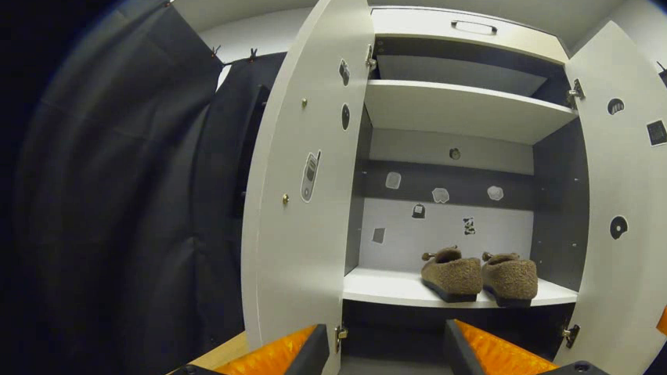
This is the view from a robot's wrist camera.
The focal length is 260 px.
> Judge whether point x=407, y=230 lies more than 80 cm away from the camera. Yes or no?
No.
> In this photo, does point x=243, y=261 lie less than 11 cm from the point the shot was taken from? Yes or no?
No.
> Need the farther of point x=285, y=281 and point x=423, y=246 from the camera.
point x=423, y=246
> Depth reading at point x=354, y=220? Roughly is fine.
Maybe 56 cm.
> What's the range from the camera to point x=536, y=91? Roughly is fine.
Its depth is about 52 cm.
> What's the range from the camera to point x=404, y=179? Roughly is fine.
65 cm or so.
> Between point x=243, y=261 and point x=536, y=91, what's the distance? Roughly is fine.
About 85 cm apart.
> What's the as-the-crow-flies distance from point x=407, y=230 to point x=423, y=246? Roughly is fine.
Around 7 cm.
